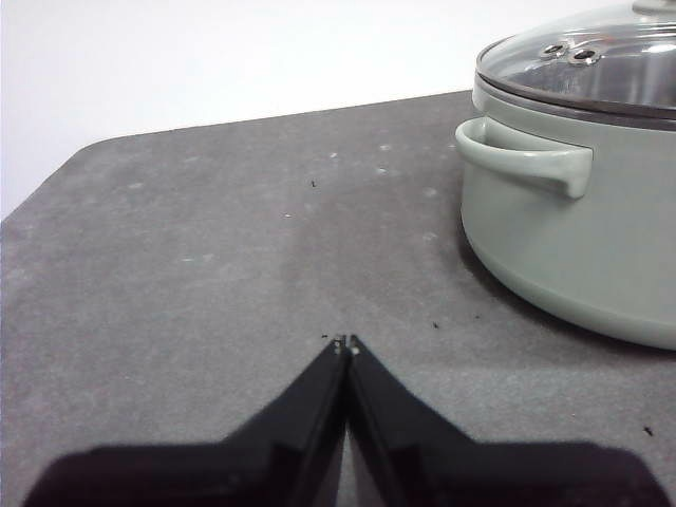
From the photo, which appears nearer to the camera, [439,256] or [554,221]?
[554,221]

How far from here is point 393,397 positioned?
9.4cm

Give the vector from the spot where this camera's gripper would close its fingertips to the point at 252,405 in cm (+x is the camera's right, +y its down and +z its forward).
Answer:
(-5.2, 5.7, 13.5)

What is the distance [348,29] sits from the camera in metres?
0.699

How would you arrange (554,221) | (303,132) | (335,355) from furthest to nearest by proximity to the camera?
(303,132)
(554,221)
(335,355)

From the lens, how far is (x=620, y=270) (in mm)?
235

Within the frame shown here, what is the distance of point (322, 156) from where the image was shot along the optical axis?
0.579 meters

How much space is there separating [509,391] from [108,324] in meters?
0.270

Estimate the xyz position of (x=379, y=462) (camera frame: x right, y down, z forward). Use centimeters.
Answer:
(0.6, 3.4, 8.0)

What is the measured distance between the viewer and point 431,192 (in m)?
0.466

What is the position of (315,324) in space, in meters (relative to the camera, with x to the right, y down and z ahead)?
(-0.020, 0.047, 0.319)

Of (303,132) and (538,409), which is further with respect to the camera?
(303,132)

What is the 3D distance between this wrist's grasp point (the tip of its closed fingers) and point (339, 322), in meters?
0.187

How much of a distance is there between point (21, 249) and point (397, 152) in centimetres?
39.9

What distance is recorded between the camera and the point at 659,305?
23.2 cm

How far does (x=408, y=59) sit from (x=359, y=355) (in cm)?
70.1

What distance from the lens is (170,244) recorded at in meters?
0.434

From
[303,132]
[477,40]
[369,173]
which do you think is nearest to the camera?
[369,173]

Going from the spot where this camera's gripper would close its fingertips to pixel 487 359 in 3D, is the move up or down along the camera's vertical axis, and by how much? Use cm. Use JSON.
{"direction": "down", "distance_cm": 3.4}

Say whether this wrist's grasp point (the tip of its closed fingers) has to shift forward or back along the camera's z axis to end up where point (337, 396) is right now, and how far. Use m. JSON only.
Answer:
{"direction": "back", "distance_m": 0.025}

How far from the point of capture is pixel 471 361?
277 millimetres

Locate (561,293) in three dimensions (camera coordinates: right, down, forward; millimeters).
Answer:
(119, 21, 265)

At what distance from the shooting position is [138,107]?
71.7cm

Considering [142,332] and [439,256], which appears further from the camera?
[439,256]

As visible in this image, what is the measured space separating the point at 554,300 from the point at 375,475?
0.219 meters

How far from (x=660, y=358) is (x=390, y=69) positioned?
594mm

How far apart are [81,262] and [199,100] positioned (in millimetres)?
386
